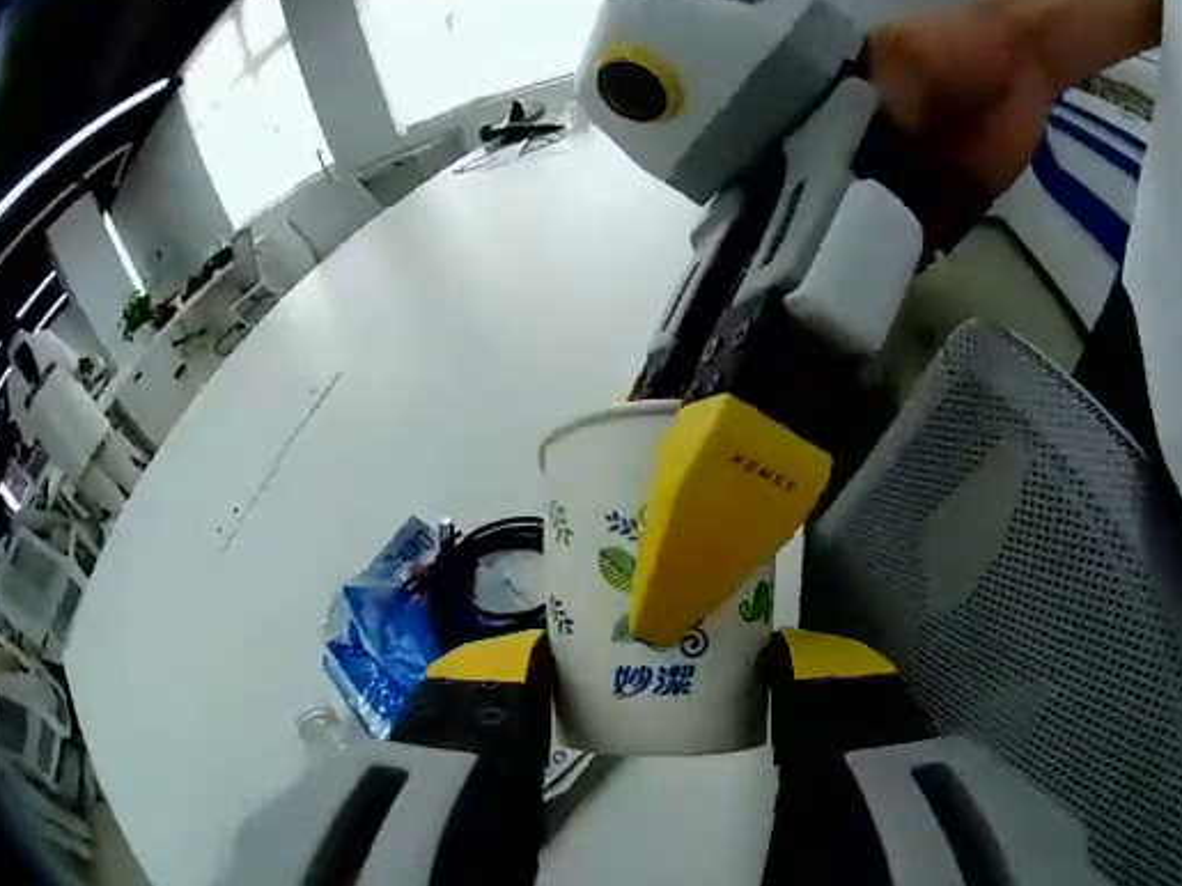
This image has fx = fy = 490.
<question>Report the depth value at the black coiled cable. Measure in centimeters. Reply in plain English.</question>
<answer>The distance between the lens and the black coiled cable is 27.2 cm.</answer>
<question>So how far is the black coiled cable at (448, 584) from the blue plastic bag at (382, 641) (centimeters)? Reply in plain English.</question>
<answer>Straight-line distance, the black coiled cable at (448, 584) to the blue plastic bag at (382, 641): 5.9 cm.</answer>
